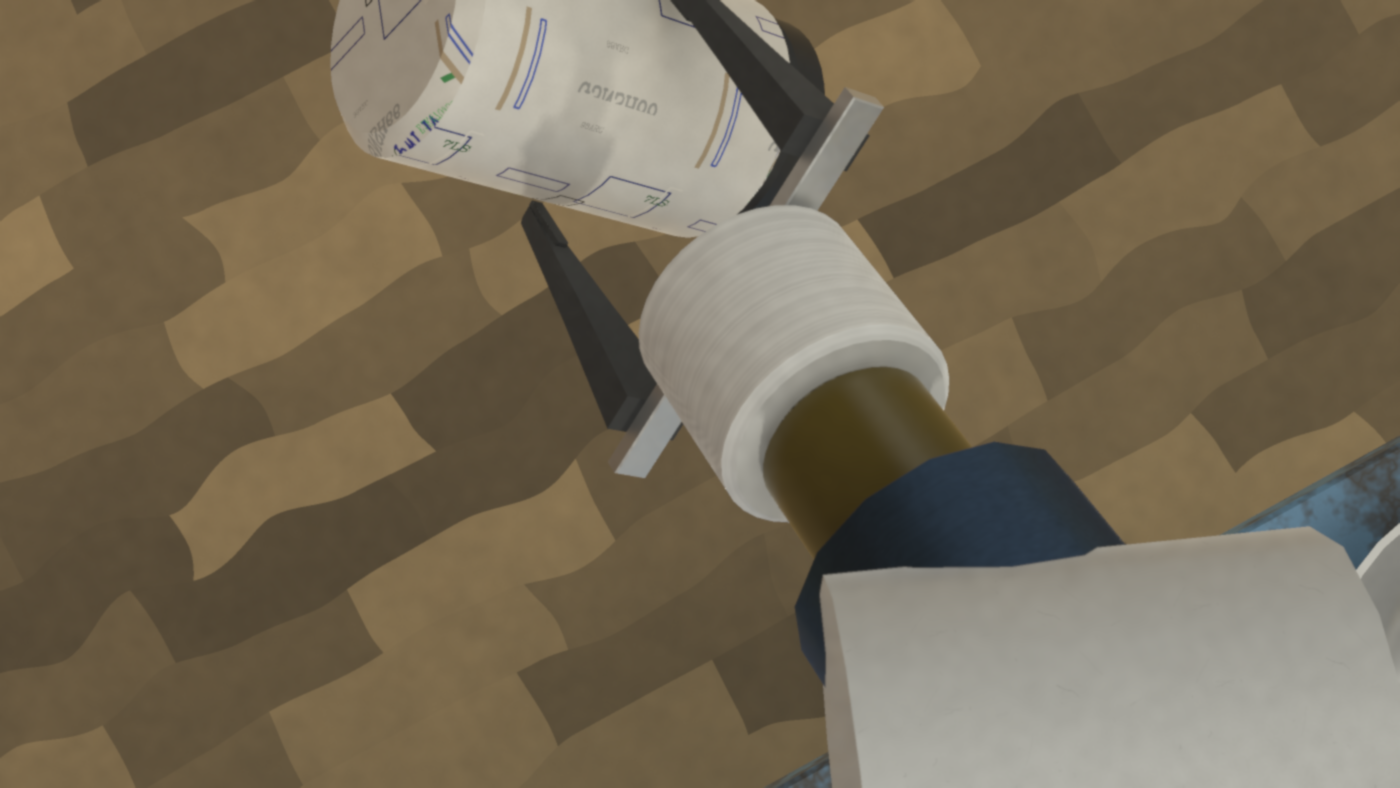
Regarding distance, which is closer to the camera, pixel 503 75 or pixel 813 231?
pixel 813 231

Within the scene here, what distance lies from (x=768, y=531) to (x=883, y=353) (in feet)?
3.109

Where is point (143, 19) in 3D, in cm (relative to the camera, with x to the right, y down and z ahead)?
(-40.2, -27.0, 150.2)

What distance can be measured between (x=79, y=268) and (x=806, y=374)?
42.40 inches

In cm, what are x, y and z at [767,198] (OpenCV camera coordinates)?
(2.2, -6.3, 66.9)

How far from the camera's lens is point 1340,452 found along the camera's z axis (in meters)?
1.474

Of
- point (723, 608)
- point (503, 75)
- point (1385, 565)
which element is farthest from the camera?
point (723, 608)

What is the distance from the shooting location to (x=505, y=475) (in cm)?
146.9

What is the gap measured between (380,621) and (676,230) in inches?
33.11

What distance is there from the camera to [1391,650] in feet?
2.619

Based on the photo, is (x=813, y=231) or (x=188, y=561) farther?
(x=188, y=561)

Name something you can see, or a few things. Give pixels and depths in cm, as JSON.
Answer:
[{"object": "jar", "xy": [566, 103], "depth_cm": 60.6}]

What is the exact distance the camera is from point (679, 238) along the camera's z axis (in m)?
1.487

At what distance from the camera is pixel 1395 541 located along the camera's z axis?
0.775m

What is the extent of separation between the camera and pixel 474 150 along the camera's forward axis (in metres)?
0.606

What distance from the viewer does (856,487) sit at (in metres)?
0.497

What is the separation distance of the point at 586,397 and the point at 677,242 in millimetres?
129

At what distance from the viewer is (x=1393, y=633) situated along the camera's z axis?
2.618ft
